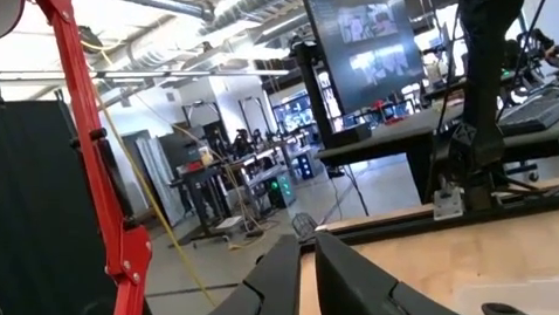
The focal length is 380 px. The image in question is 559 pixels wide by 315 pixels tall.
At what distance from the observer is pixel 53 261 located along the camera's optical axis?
2070 millimetres

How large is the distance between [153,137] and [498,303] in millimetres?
5255

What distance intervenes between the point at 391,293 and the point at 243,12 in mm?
4910

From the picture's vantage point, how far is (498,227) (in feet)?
2.155

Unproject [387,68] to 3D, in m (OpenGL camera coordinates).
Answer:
(0.415, 0.340, -1.490)

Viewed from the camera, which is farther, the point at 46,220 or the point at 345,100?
the point at 46,220

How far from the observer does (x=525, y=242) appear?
1.888 feet

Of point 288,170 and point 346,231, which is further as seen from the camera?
point 288,170

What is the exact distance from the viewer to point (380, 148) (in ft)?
4.010

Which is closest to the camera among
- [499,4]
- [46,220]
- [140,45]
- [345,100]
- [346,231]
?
[499,4]

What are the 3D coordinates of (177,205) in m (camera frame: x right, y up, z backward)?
(-1.459, -0.685, -5.329)

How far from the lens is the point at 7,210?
1.947 metres

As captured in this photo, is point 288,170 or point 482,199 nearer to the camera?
point 482,199

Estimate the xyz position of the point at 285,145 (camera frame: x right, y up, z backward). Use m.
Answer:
(0.086, 0.159, -5.375)

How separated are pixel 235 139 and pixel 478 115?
4737 millimetres

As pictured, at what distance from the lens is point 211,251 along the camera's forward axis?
14.760 ft

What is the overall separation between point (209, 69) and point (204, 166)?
153.8 cm

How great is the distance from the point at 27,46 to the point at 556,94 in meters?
4.503

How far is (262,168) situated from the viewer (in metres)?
5.201

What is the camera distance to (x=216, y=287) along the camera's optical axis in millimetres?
3271

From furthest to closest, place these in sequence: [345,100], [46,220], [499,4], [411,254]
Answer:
[46,220] → [345,100] → [411,254] → [499,4]

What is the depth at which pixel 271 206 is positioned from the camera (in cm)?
511.9

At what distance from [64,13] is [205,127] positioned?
4.876 m
